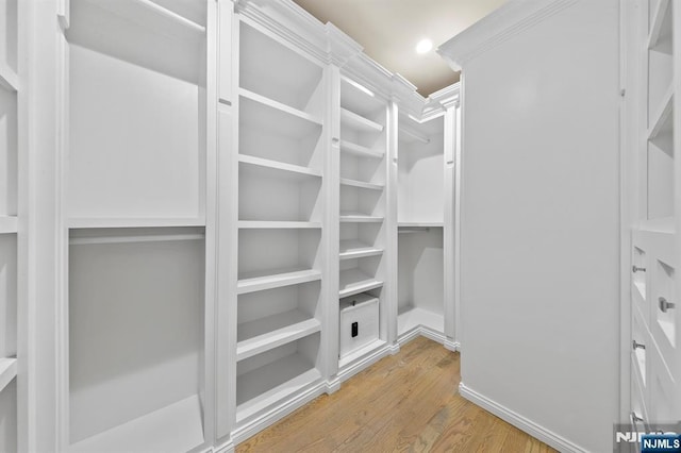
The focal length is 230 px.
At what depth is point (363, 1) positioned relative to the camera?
1551mm

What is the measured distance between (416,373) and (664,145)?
6.03ft

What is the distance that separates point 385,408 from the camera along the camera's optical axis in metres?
1.48

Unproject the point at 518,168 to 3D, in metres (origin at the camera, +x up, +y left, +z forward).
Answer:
(0.34, -1.05, 1.37)

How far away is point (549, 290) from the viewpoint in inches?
49.3

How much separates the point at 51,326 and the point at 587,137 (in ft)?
7.70

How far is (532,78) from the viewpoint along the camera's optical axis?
1.32 meters

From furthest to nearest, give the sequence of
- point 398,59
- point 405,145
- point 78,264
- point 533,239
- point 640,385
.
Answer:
1. point 405,145
2. point 398,59
3. point 533,239
4. point 78,264
5. point 640,385

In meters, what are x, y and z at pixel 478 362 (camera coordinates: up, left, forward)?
(-0.90, -0.91, 1.54)

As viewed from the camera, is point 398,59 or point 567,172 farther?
point 398,59

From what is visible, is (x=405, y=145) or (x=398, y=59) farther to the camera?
(x=405, y=145)

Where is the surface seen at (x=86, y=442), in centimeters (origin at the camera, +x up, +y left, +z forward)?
(-98, 115, 106)

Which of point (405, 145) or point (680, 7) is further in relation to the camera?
point (405, 145)

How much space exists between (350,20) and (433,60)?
85 centimetres

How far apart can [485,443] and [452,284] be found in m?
1.18

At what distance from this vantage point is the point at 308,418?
1.41 m

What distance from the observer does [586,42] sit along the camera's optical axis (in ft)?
3.77

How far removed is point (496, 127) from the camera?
1464 mm

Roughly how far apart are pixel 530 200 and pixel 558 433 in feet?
4.06

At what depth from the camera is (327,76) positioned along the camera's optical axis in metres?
1.62

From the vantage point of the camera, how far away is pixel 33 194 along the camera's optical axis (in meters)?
0.72

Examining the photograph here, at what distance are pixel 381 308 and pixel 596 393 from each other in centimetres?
131

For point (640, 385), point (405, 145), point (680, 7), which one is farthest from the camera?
point (405, 145)
